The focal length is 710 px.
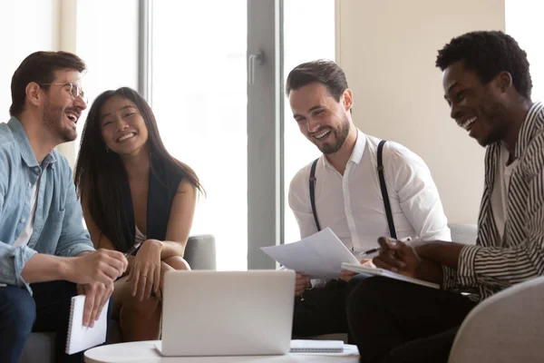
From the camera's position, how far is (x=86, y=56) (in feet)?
13.8

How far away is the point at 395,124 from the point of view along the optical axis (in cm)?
309

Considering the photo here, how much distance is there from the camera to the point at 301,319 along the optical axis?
2.49 m

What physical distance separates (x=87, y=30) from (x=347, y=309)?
9.82ft

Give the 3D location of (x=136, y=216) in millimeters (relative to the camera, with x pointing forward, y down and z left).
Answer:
(2990, 148, 575)

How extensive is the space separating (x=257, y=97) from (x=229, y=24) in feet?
1.75

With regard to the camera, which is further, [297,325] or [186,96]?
[186,96]

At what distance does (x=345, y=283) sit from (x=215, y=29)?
2158 mm

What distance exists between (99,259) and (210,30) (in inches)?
93.3

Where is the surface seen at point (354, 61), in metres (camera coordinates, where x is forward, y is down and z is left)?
(3.21, -0.55, -0.38)

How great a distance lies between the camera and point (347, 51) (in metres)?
3.23

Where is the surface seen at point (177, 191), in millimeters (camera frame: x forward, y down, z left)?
(2943, 40, 395)

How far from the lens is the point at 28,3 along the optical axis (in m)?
3.94

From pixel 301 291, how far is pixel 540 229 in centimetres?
97

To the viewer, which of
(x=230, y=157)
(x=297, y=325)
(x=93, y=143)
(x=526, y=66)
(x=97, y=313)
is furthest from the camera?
(x=230, y=157)

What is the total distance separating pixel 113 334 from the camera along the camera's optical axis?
255 centimetres

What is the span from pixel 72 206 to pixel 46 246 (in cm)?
19

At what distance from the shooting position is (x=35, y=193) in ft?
8.07

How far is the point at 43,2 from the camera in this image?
4.07m

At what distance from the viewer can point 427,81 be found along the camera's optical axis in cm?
304

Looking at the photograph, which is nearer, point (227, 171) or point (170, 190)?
point (170, 190)

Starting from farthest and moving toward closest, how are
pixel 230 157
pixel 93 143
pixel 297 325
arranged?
1. pixel 230 157
2. pixel 93 143
3. pixel 297 325

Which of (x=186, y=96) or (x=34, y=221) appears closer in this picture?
(x=34, y=221)
